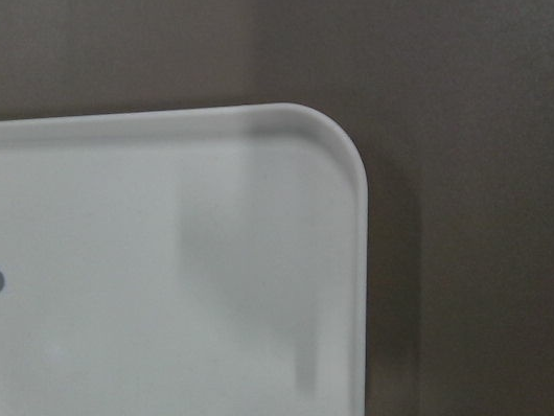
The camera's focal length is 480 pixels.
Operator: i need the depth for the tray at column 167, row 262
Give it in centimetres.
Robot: 21.8 cm
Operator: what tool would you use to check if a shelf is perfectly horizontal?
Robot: a spirit level
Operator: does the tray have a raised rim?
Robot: yes, a raised rim runs along its edge.
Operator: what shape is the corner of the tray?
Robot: it's smoothly rounded rather than sharp.
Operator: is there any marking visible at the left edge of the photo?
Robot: yes, there's a small dark grey rounded spot, partly cut off by the edge.
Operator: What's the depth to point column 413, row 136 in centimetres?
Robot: 18.7 cm
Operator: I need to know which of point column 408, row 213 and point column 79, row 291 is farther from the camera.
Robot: point column 79, row 291
